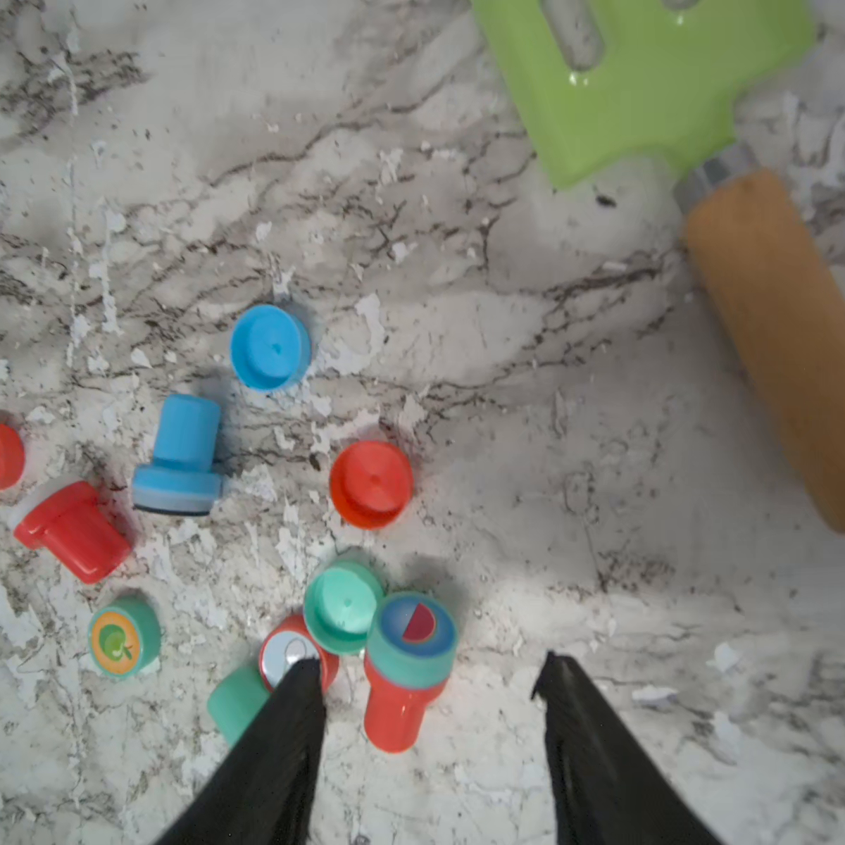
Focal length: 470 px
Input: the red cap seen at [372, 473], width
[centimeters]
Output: About 2.7 centimeters
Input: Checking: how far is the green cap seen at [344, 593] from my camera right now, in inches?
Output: About 6.2 inches
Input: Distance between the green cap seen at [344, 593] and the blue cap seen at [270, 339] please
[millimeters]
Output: About 84 millimeters
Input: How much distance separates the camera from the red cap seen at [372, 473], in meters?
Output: About 0.155 meters
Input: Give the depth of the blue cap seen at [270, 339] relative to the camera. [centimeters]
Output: About 16.2 centimeters
